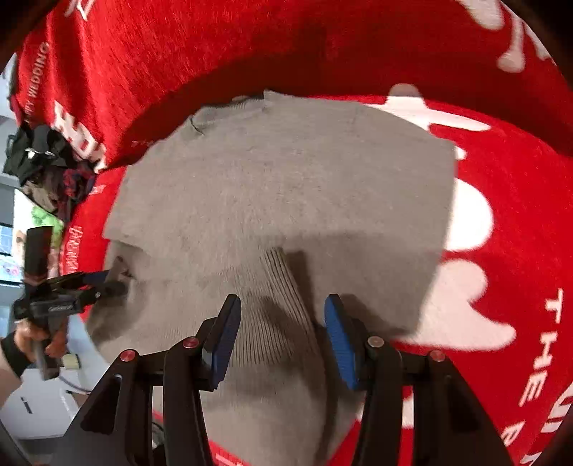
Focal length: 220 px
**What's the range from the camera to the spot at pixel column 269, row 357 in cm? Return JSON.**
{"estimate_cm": 13.8}

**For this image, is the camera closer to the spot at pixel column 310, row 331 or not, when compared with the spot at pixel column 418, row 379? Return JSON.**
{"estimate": false}

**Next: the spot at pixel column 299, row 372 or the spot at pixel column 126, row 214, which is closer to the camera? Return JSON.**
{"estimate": "spot at pixel column 299, row 372"}

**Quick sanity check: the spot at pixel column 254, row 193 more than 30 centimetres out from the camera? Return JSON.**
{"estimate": false}

